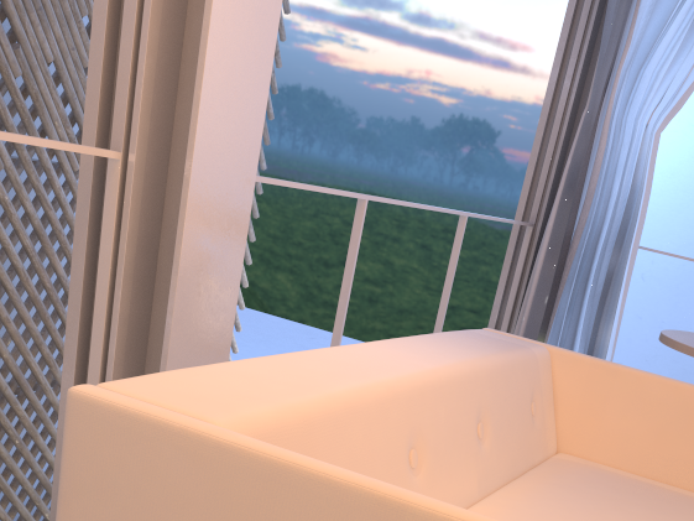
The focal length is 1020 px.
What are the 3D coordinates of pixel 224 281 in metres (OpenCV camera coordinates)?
(-0.16, 0.03, 1.41)

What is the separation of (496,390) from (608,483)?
23 centimetres

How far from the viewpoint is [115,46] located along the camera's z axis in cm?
137

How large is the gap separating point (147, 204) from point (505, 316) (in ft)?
5.99

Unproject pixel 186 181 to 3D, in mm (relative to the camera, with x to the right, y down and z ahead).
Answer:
(-188, -83, 1304)

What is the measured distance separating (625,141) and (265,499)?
246 centimetres

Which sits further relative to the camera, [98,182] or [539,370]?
[539,370]

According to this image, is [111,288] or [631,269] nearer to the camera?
[111,288]

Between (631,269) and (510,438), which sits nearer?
(510,438)

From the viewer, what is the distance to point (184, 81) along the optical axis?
1.39 m

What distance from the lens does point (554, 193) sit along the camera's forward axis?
3.06 metres

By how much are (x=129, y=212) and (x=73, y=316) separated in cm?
16

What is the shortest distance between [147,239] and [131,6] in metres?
0.25

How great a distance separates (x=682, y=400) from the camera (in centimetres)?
148

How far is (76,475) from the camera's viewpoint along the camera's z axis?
75cm

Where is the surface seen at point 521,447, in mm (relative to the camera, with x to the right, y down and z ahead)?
(236, 242, 1377)

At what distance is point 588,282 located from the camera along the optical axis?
2.99 meters

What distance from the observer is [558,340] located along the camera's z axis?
3.02 m

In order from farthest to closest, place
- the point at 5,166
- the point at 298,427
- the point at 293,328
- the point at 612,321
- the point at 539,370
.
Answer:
the point at 293,328 → the point at 5,166 → the point at 612,321 → the point at 539,370 → the point at 298,427

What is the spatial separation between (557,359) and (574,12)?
1.65m

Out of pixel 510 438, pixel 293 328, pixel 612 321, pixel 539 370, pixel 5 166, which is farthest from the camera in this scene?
pixel 293 328

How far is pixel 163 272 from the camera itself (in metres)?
1.40

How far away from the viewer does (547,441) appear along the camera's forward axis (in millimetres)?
1500
